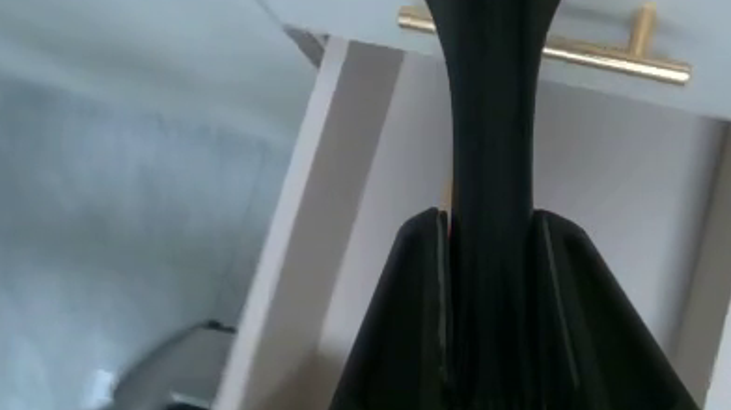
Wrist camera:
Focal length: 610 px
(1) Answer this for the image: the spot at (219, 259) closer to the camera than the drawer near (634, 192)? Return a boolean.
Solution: false
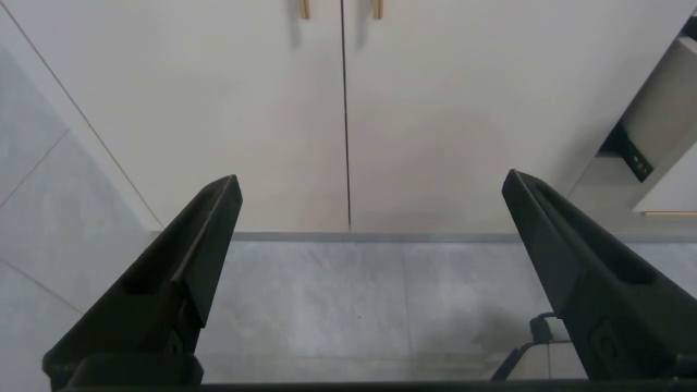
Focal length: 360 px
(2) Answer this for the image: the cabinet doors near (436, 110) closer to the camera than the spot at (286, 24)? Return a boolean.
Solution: false
